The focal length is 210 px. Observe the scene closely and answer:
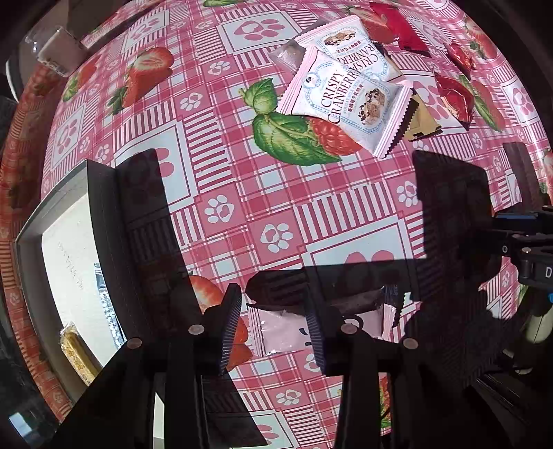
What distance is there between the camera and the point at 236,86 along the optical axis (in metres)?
0.144

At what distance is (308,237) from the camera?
0.149 metres

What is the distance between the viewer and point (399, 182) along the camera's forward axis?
0.144 m
